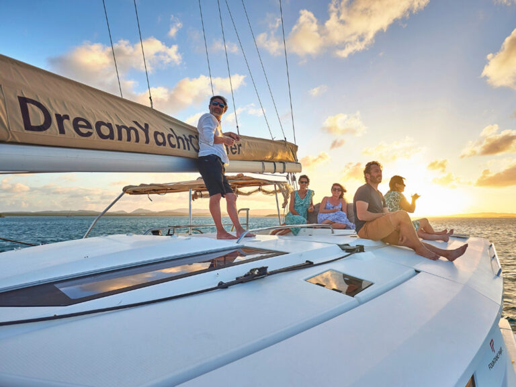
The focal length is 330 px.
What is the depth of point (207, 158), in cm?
367.3
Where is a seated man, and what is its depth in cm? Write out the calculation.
Position in the image: (390, 222)
Opposite edges: (357, 191), (452, 261)
Size in pixels = √((452 - 357)² + (261 - 191)²) = 118 px
True size ≈ 130.6 cm
Distance from the camera = focal length × true size / size in pixels = 330 × 130.6 / 118 = 365.2 cm
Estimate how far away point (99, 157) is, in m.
3.004
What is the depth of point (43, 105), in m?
2.648
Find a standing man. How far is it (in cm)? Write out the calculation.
Position in the image: (217, 165)
Opposite edges: (210, 98), (226, 238)
Size in pixels = √((226 - 210)² + (238 - 98)²) = 141 px
True size ≈ 156.3 cm
Distance from the camera = focal length × true size / size in pixels = 330 × 156.3 / 141 = 365.8 cm
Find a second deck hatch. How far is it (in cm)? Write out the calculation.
Position in the image: (340, 282)
Opposite edges: (306, 279), (370, 285)
Size in pixels = √((370 - 306)² + (285 - 279)²) = 64 px
True size ≈ 44.5 cm
Distance from the camera = focal length × true size / size in pixels = 330 × 44.5 / 64 = 229.5 cm
